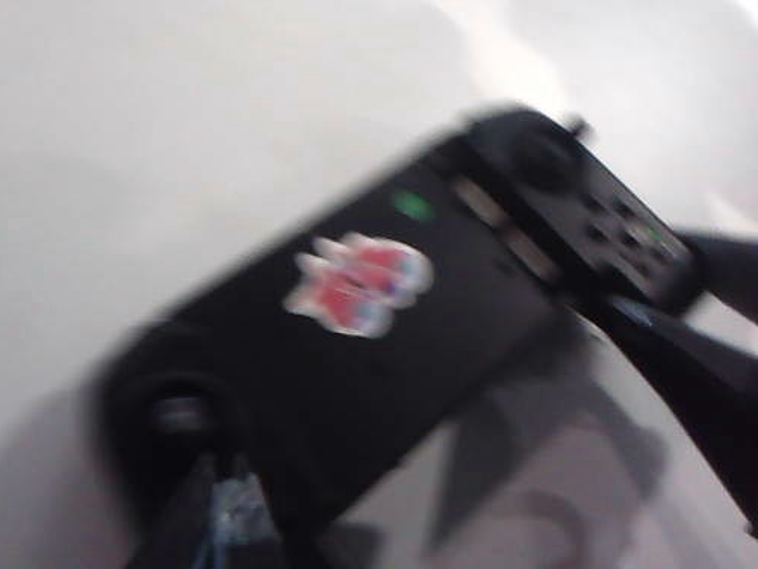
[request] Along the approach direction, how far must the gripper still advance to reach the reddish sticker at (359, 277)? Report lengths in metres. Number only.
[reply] 0.132
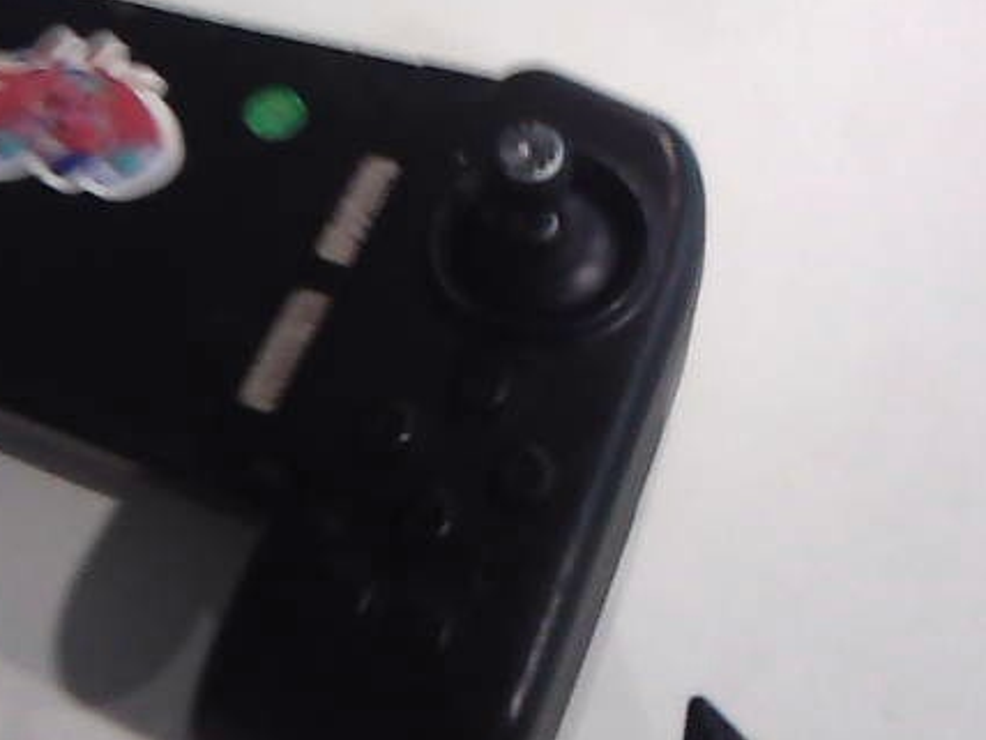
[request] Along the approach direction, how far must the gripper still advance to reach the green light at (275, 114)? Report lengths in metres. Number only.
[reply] 0.103
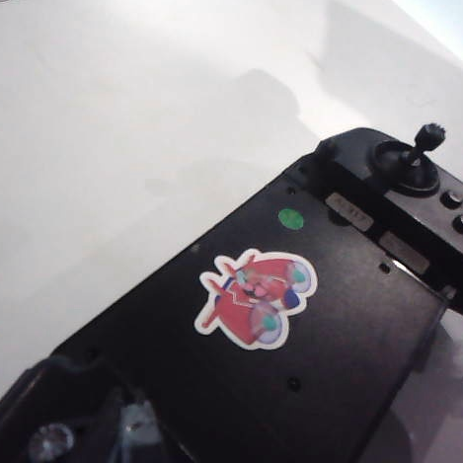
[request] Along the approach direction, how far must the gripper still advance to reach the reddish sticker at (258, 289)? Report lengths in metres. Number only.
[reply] 0.060
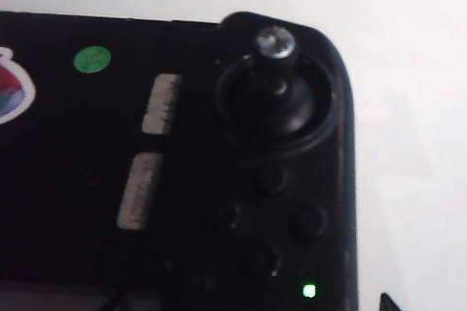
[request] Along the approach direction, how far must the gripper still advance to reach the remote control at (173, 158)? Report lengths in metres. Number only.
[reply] 0.018
